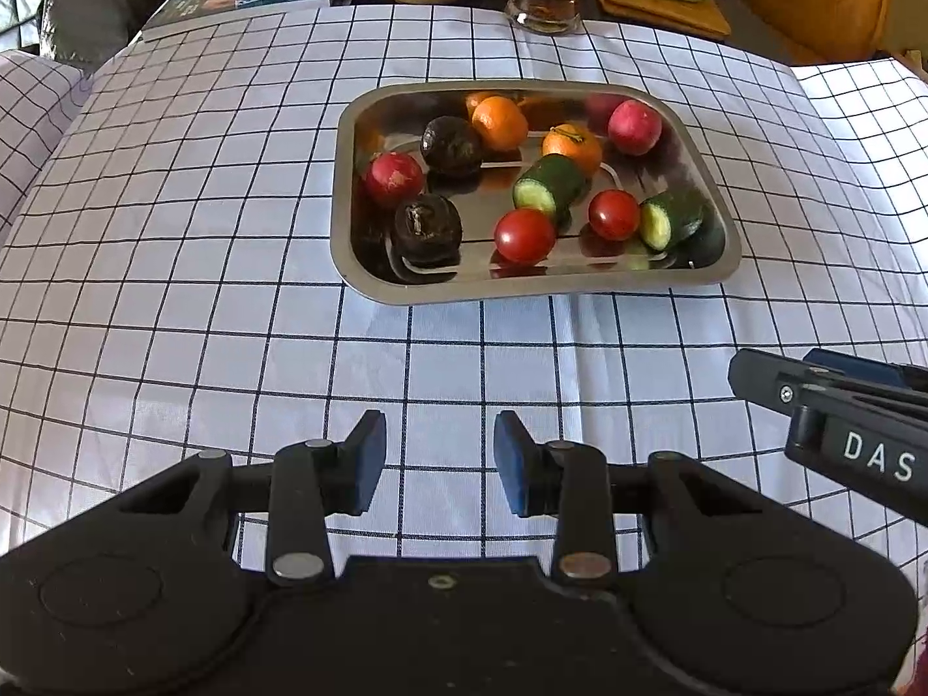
The longer of the red fruit at (636, 126) and the steel tray at (390, 117) in real life is the steel tray.
Left/right direction to push the book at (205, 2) to the red tomato at (523, 235): right.
In the frame, the red fruit at (636, 126) relative to the steel tray at (390, 117) is on the right.
